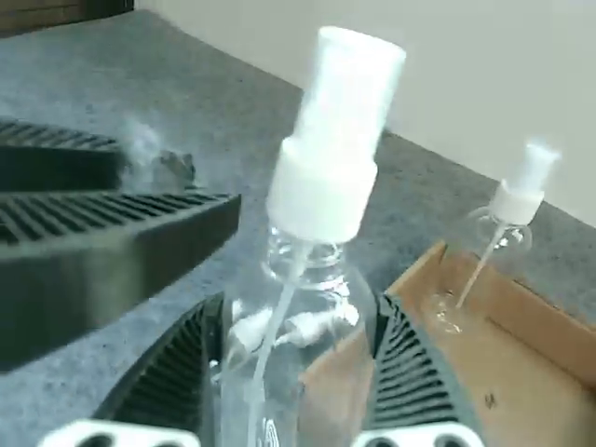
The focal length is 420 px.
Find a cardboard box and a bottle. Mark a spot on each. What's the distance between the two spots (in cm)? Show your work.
Cardboard box: at (526, 365), depth ≈ 27.6 cm
Bottle: at (491, 239), depth ≈ 23.2 cm
Gap in the image plane ≈ 9.4 cm
Depth gap = 27.6 - 23.2 = 4.4 cm
Total distance = √(gap in the image plane² + depth gap²) = √(9.4² + 4.4²) = 10.4 cm
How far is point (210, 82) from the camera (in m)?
0.51
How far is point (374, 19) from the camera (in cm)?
42.4
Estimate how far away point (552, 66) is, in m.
0.35
